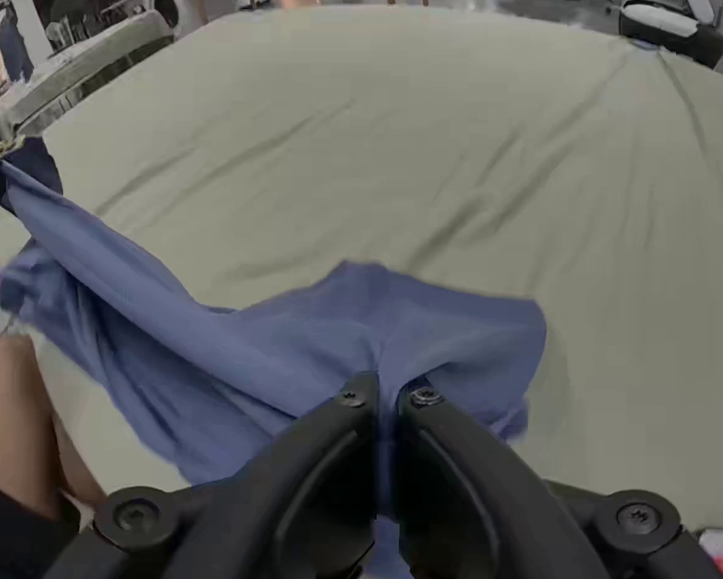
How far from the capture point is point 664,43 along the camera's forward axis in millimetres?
1138

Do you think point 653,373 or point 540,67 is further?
point 540,67

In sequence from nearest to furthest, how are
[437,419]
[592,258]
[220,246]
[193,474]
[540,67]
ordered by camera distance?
1. [437,419]
2. [193,474]
3. [592,258]
4. [220,246]
5. [540,67]

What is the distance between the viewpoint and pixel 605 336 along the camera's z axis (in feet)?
0.76

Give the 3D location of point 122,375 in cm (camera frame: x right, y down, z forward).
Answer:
(-20.6, 8.2, 25.9)

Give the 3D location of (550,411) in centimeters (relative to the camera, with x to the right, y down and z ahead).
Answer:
(12.9, 9.0, 21.5)

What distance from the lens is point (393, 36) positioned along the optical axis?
0.63 m

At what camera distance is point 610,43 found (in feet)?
1.77

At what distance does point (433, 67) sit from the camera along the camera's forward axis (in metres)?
0.51

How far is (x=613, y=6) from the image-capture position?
6.520 ft

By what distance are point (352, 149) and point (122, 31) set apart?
2167 millimetres

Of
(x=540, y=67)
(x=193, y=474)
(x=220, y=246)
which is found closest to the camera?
(x=193, y=474)

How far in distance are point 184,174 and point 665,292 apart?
57.8 centimetres

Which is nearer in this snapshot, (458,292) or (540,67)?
(458,292)

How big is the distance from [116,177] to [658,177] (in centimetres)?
78.6

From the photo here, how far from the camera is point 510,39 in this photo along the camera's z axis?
57.0cm

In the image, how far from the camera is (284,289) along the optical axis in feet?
1.00

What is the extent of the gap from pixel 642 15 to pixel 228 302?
2482 millimetres

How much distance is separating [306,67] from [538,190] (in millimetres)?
519

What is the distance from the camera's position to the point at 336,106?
0.47m

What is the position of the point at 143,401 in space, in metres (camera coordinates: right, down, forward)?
(-0.178, 0.098, 0.249)

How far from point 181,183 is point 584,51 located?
0.80 meters
